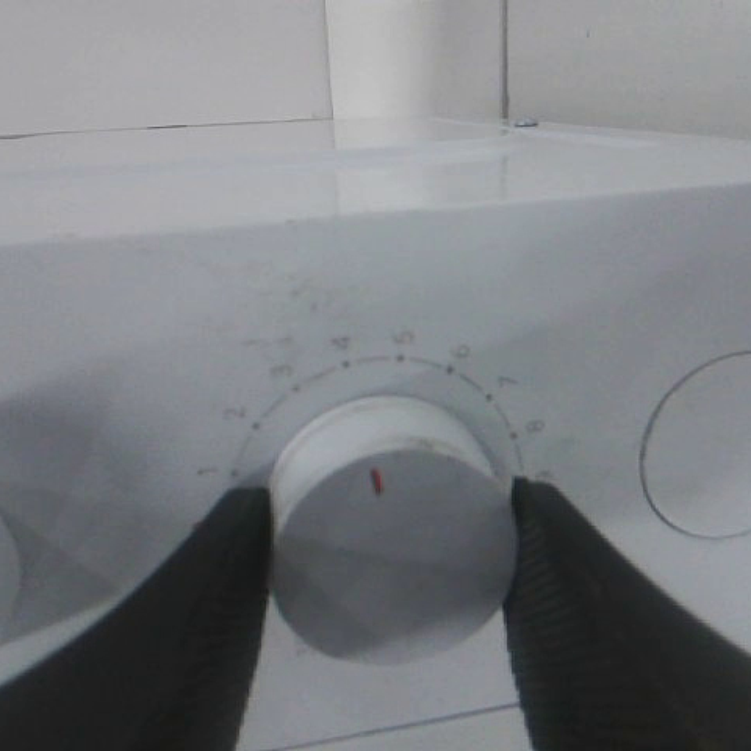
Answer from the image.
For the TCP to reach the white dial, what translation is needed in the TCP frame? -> Approximately 0.0 centimetres to the right, 0.7 centimetres up and 0.8 centimetres back.
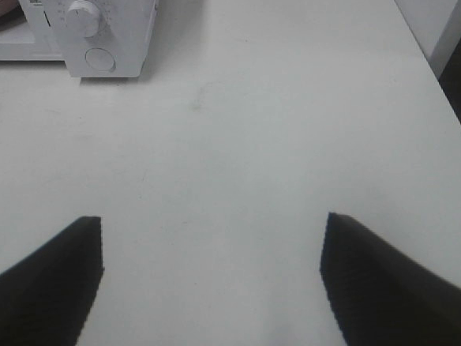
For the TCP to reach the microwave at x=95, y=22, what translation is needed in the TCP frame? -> Approximately 12.3 centimetres to the left, 3.8 centimetres up and 36.2 centimetres forward.
